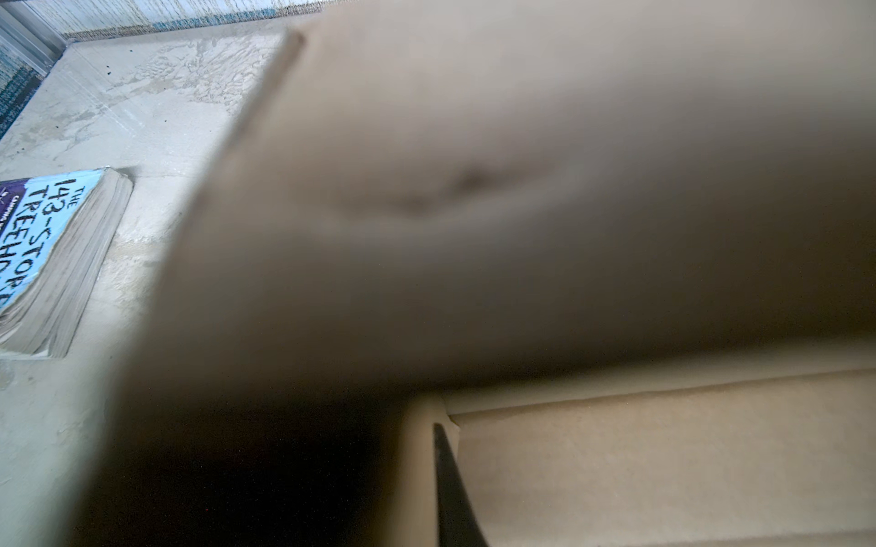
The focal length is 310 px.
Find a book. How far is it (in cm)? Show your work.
Position in the image: (62, 211)
Edges: (66, 173), (66, 353)
Apparent size = 353 - 173 = 180 px
Real size ≈ 12.9 cm
Depth = focal length × real size / apparent size = 310 × 12.9 / 180 = 22.2 cm
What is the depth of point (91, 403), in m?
0.182
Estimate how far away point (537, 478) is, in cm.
14.2
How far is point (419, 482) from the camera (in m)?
0.144
